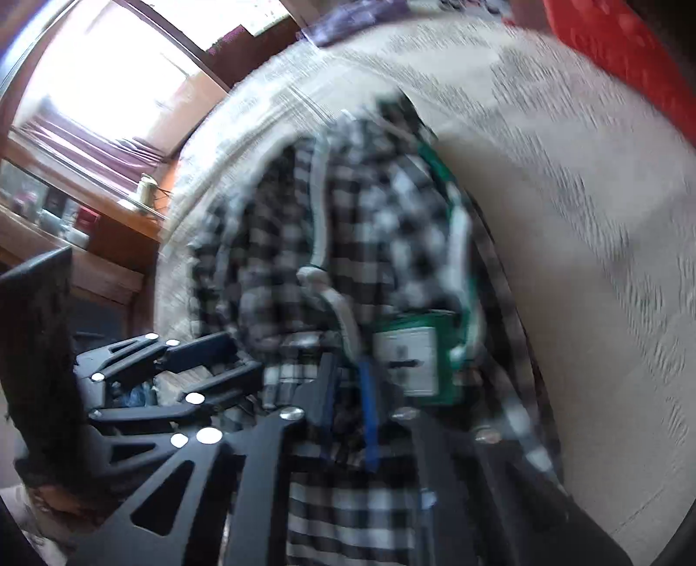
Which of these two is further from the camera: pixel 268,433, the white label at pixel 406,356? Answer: white label at pixel 406,356
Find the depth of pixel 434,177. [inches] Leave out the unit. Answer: 5.2
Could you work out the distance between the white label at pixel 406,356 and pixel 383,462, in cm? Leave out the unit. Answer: 5.3
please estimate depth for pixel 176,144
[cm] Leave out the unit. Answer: 300.4
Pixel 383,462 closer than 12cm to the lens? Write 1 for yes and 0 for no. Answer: 1
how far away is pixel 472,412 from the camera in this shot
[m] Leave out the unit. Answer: 0.105
